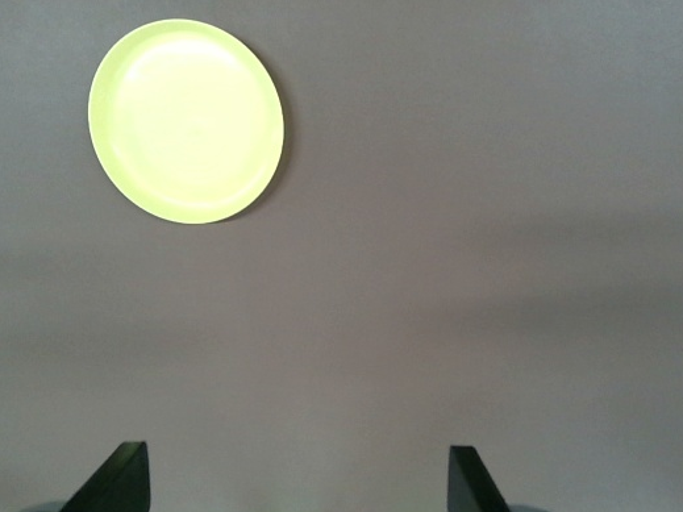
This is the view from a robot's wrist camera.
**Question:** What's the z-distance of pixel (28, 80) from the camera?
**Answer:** 48.9 centimeters.

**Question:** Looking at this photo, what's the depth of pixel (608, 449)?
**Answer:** 58.1 centimeters.

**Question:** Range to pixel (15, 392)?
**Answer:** 58.2 centimeters.

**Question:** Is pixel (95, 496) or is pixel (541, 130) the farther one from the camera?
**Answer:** Pixel (541, 130).

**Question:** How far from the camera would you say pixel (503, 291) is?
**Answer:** 53.3 centimeters.

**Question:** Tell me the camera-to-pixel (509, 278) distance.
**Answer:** 52.9 centimeters.

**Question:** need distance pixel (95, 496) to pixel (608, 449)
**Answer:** 61.6 centimeters.

